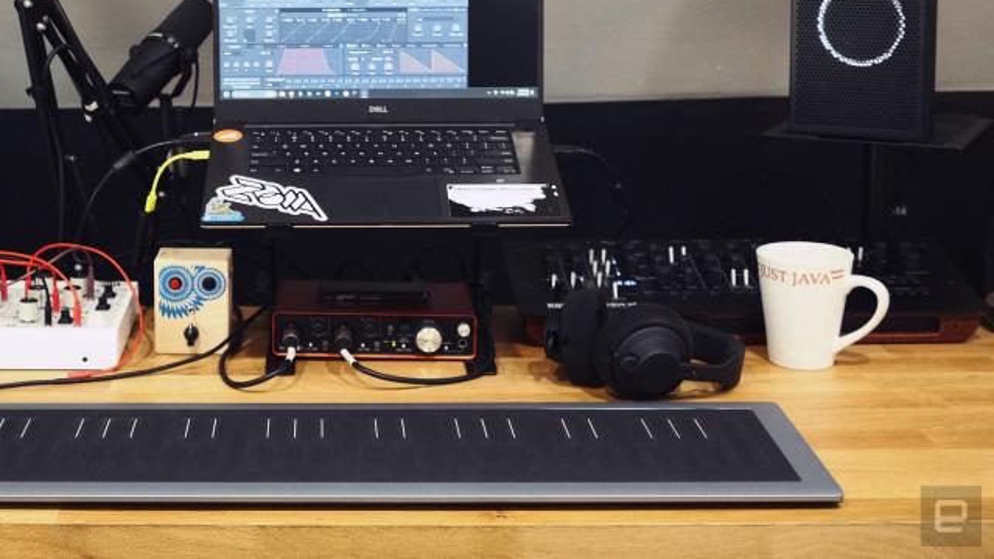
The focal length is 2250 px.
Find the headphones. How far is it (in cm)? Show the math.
Location: (637, 348)
Opposite edges: (545, 332), (741, 365)
Size in pixels = √((741 - 545)² + (365 - 332)²) = 199 px
Real size ≈ 18.4 cm
Distance from the camera = focal length · real size / size in pixels = 2250 · 18.4 / 199 = 208.0 cm
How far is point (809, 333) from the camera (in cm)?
215.4
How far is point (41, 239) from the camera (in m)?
2.56
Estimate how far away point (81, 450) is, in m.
1.95
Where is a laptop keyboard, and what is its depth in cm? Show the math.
Location: (381, 151)
Opposite edges: (251, 148), (515, 154)
Size in pixels = √((515 - 251)² + (154 - 148)²) = 264 px
Real size ≈ 26.6 cm
Distance from the camera = focal length · real size / size in pixels = 2250 · 26.6 / 264 = 226.7 cm
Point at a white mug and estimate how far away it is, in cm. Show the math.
Location: (811, 302)
Opposite edges: (803, 243), (819, 368)
Size in pixels = √((819 - 803)² + (368 - 243)²) = 126 px
Real size ≈ 12.0 cm
Distance from the camera = focal length · real size / size in pixels = 2250 · 12.0 / 126 = 214.3 cm
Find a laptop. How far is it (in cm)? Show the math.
Location: (378, 72)
Opposite edges: (217, 53), (540, 91)
Size in pixels = √((540 - 217)² + (91 - 53)²) = 325 px
Real size ≈ 33.1 cm
Distance from the camera = focal length · real size / size in pixels = 2250 · 33.1 / 325 = 229.2 cm
